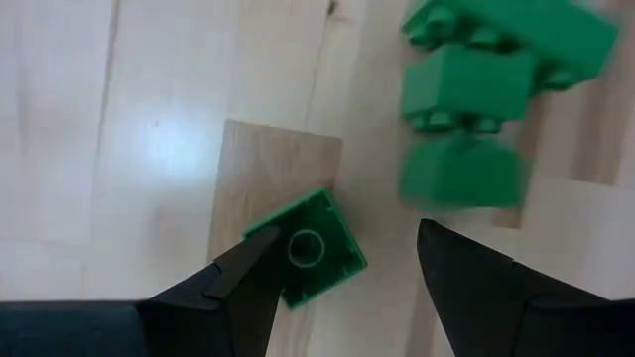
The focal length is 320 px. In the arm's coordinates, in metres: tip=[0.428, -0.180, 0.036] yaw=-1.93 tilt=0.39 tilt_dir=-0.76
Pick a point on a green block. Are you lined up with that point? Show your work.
Green block: pixel (324, 256)
Spot straight below the gripper: (346, 235)
Gap right in the image ≈ -0.008 m
Gap up in the image ≈ -0.007 m
Image right, in the arm's axes = (cos(yaw), sin(yaw)) = (cos(-1.93), sin(-1.93)) = (-0.352, -0.936)
Image up, in the arm's axes = (-sin(yaw), cos(yaw)) = (0.936, -0.352)
Move = gap right × image right + gap up × image up = -0.008 × (-0.352, -0.936) + (-0.007) × (0.936, -0.352) = (-0.004, 0.010) m
Target = tip + move = (0.428, -0.180) + (-0.004, 0.010) = (0.424, -0.170) m
Distance to move = √((-0.004)² + 0.010²) = 0.011 m
Lined up (within 0.02 m)? 0.011 < 0.02, so yes
